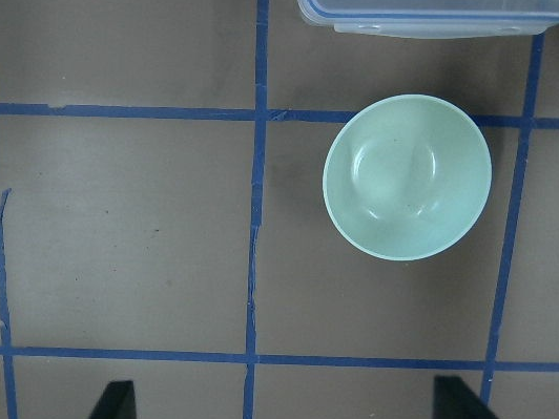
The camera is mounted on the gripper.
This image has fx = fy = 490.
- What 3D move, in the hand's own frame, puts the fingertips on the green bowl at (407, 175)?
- Right: 13.2 cm / up: 6.3 cm / forward: 28.9 cm.
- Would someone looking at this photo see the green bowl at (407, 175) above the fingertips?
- Yes.
